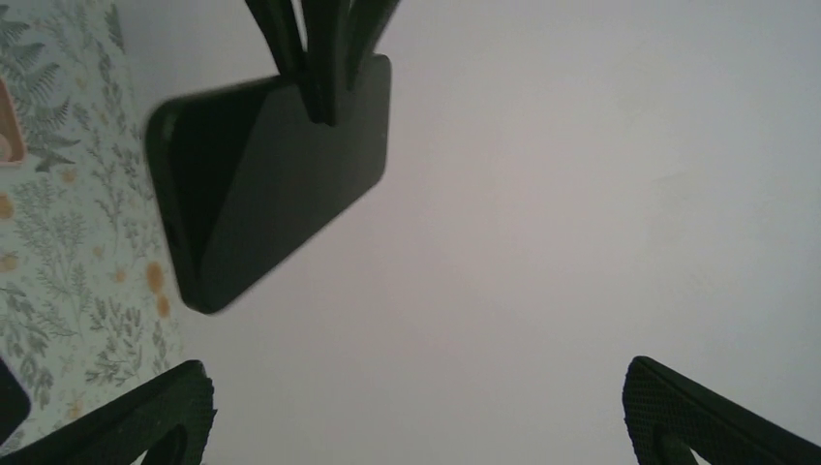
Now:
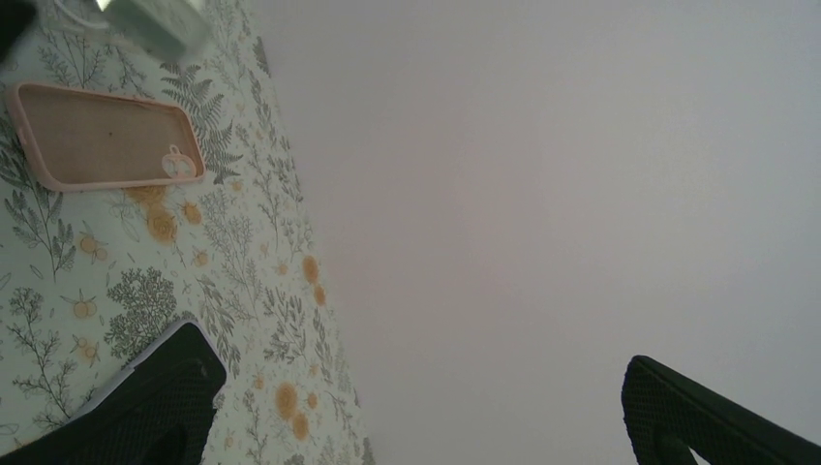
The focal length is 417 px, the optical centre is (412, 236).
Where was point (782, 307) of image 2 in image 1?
[583, 331]
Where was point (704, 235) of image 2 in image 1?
[534, 270]
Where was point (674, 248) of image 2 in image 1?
[512, 279]
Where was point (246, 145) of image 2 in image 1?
[85, 129]
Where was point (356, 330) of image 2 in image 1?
[204, 346]
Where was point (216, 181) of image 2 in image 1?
[39, 168]
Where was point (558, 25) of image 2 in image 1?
[435, 70]
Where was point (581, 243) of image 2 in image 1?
[438, 269]
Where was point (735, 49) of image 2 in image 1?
[567, 122]
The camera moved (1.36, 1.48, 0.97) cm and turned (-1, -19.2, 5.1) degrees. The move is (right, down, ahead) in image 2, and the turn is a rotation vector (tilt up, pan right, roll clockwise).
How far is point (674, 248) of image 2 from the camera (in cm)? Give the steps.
In image 1: (512, 279)
Lens distortion: small
With the camera's turn undone = (512, 279) rotated by (1, 19.2, -5.1) degrees = (683, 260)
Disparity in y = 260 − 248 = 12 px
Pixels from centre = 260 − 236 = 24 px
Depth = (focal length × move down − pixels from centre × move ahead) / disparity = (417 × 1.48 − 24 × 0.97) / 12 = (617.16 − 23.28) / 12 = 593.88 / 12 = 49.5 cm
